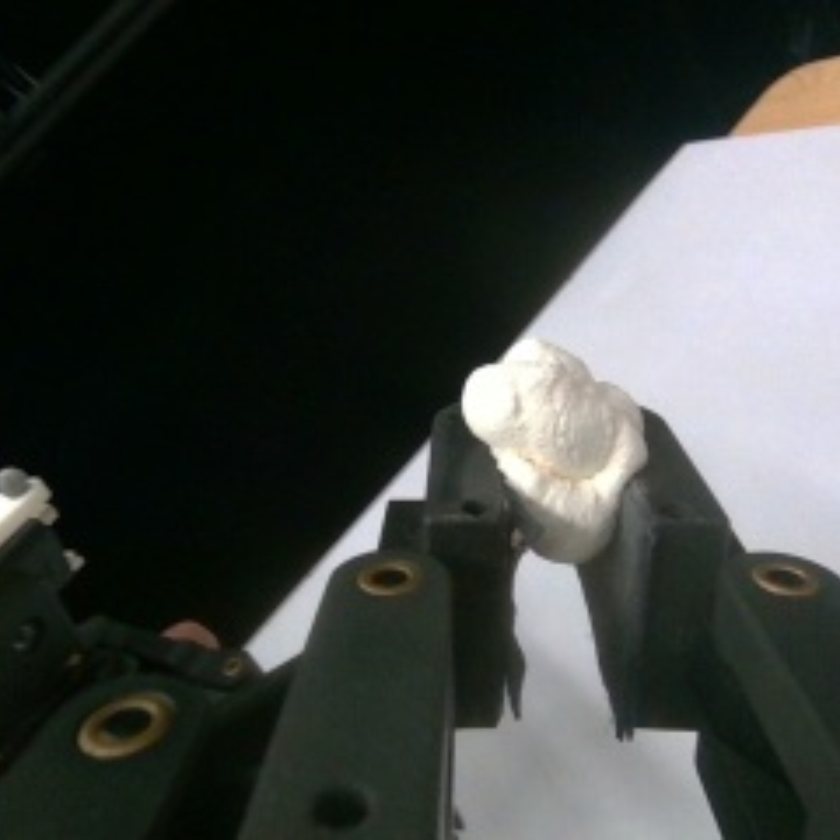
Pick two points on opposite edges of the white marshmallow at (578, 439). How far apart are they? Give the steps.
Real size ≈ 2.0 cm
Edge pixels: (501, 475), (641, 411)
Size in pixels = √((641 − 501)² + (475 − 411)²) = 154 px
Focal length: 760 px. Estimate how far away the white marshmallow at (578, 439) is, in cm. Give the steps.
Depth = focal length × real size / size in pixels = 760 × 2.0 / 154 = 9.9 cm
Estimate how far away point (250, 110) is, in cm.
91.9
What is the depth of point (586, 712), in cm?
26.9
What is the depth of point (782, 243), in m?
0.37
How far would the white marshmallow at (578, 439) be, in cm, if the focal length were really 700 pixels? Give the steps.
Depth = focal length × real size / size in pixels = 700 × 2.0 / 154 = 9.1 cm
